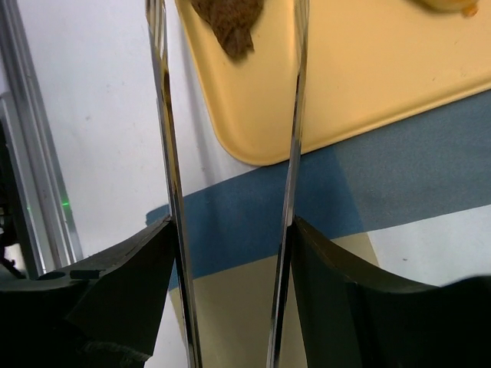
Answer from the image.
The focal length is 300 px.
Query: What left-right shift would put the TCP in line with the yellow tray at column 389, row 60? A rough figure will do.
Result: right by 9 centimetres
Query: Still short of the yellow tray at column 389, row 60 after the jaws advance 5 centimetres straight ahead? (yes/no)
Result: yes
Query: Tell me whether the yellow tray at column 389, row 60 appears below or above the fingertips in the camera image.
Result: above
